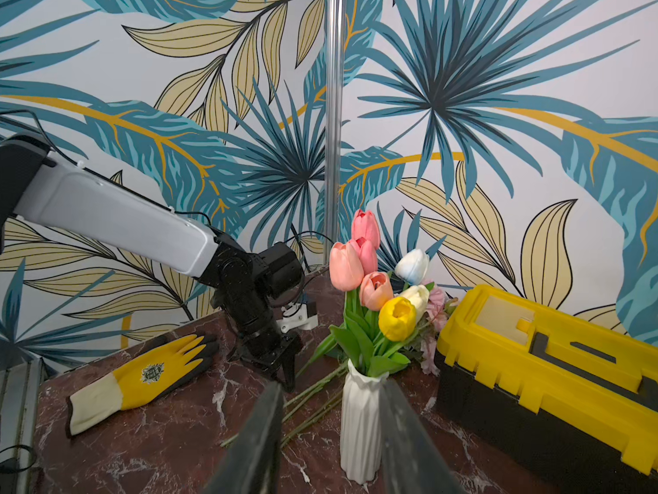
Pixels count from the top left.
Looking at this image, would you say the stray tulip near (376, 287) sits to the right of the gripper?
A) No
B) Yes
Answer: B
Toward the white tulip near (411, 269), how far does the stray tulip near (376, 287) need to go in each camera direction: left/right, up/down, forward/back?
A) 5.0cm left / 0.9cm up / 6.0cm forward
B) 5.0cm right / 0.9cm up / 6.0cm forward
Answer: B
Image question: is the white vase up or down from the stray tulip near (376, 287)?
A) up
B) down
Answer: B
